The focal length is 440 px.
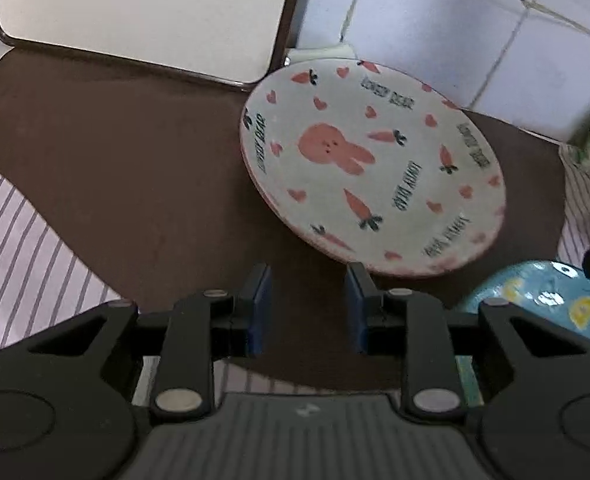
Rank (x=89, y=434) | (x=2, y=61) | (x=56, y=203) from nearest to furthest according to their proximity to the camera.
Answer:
(x=89, y=434)
(x=56, y=203)
(x=2, y=61)

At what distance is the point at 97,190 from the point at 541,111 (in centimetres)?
39.5

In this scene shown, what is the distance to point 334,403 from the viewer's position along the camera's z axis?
0.065 meters

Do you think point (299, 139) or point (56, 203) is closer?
point (56, 203)

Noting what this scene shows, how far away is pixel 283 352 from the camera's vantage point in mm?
226

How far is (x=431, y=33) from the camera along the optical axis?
32.5 centimetres

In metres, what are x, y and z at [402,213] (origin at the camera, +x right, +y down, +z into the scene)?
(0.073, -0.017, 0.291)

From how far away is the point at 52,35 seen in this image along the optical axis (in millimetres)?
296

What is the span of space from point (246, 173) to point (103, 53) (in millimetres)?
164

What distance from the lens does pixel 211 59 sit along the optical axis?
0.311 meters

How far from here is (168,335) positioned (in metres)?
0.084

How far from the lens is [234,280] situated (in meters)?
0.242

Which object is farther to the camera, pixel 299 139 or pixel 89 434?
pixel 299 139

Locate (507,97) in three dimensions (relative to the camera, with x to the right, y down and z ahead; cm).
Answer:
(20.3, -12.9, 36.3)

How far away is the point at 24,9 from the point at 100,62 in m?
0.091

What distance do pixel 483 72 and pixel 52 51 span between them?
379 mm

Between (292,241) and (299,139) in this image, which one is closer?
(292,241)

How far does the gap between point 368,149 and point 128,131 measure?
17.6 cm

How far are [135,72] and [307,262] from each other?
20.2 cm

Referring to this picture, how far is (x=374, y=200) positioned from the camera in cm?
29.3

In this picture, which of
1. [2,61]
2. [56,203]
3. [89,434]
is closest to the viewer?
[89,434]

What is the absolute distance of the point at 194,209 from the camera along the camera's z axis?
25.9 centimetres

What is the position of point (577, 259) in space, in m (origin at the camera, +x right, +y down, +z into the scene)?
(0.244, 0.025, 0.322)
